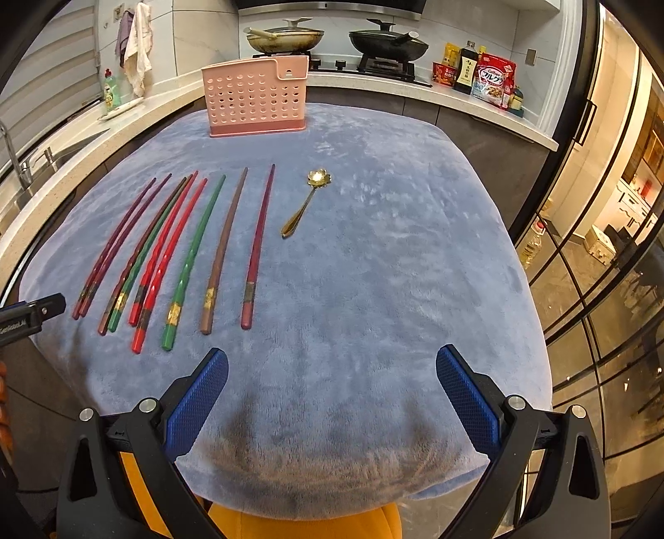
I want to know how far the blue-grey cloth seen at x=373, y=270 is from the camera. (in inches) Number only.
8.9

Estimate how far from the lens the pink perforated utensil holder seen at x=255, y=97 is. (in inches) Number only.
13.6

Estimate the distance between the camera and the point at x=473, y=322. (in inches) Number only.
7.9

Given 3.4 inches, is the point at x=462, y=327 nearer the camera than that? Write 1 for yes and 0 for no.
0

